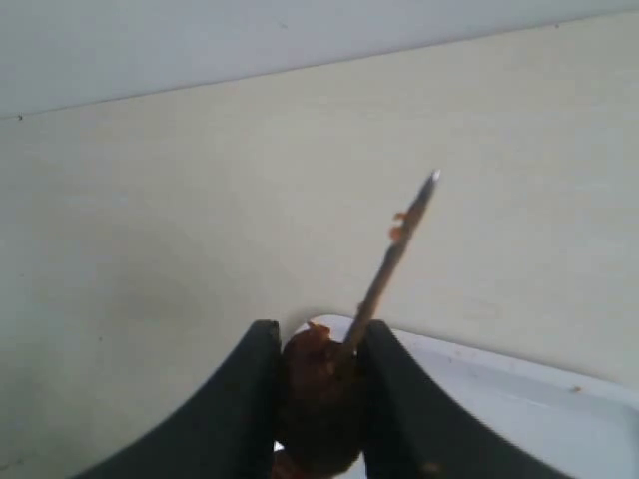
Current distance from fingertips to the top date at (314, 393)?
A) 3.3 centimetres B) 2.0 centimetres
B
